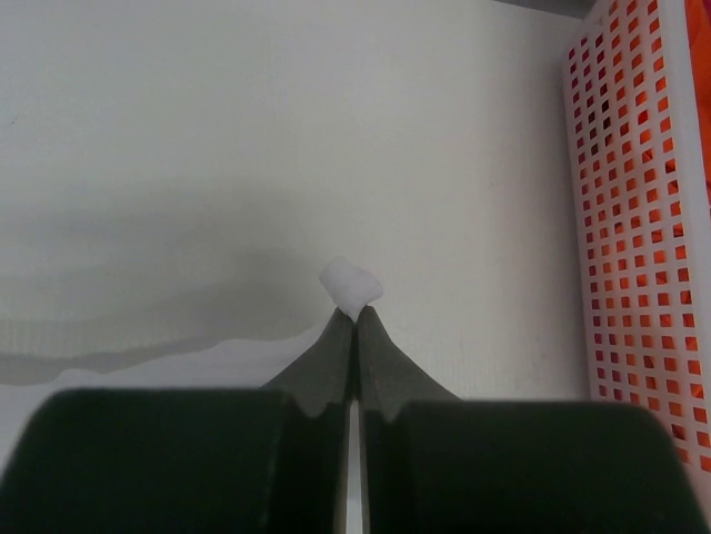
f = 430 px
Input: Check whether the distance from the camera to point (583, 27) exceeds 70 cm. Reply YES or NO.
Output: NO
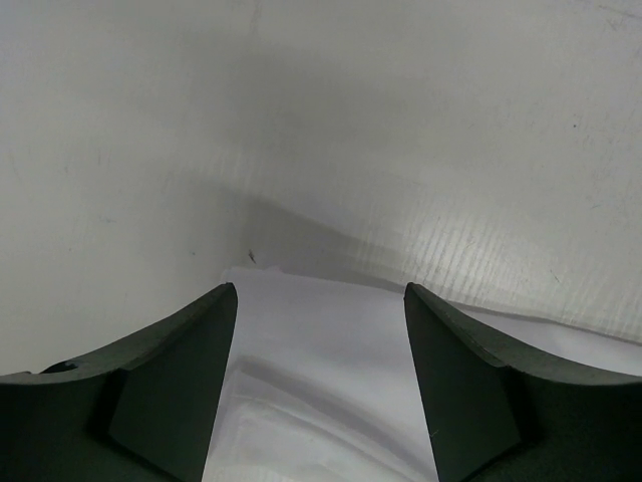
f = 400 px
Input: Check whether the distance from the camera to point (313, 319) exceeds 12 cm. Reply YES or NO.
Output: YES
